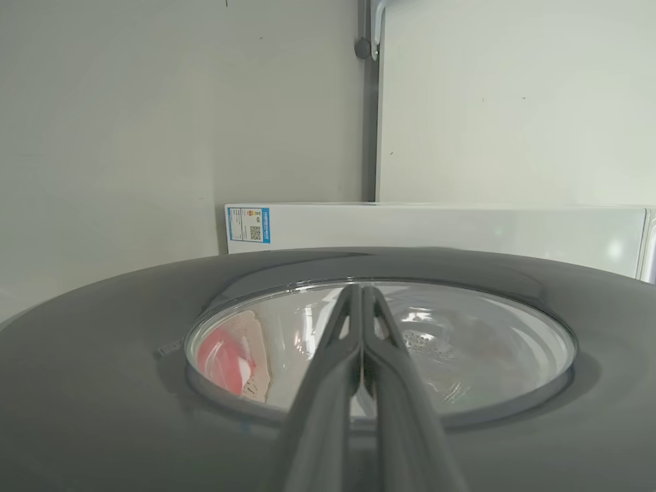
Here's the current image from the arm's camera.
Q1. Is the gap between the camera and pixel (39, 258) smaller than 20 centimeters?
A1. no

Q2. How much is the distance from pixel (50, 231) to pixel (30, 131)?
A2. about 12.5 centimeters

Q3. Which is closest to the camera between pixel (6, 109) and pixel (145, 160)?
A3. pixel (6, 109)

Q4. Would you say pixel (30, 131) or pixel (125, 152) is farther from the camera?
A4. pixel (125, 152)

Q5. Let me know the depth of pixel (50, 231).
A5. about 45.9 centimeters

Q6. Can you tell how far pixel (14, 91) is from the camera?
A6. about 43.8 centimeters

